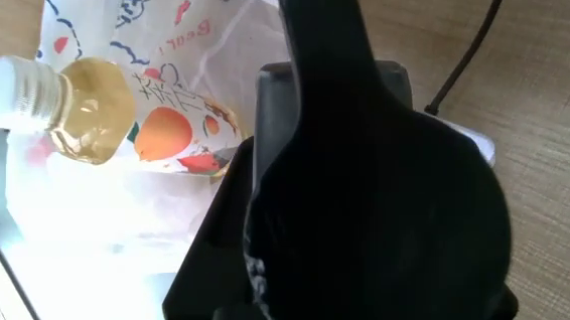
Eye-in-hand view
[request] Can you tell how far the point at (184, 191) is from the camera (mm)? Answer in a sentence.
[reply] The image puts the point at (184, 191) at a depth of 303 millimetres.
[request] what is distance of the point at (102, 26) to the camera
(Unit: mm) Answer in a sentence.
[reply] The image puts the point at (102, 26) at a depth of 208 millimetres.
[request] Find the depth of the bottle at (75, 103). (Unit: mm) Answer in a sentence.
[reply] The scene depth at the bottle at (75, 103) is 180 millimetres.
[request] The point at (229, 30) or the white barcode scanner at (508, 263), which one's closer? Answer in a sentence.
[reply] I can't tell, because I don't see any white barcode scanner.
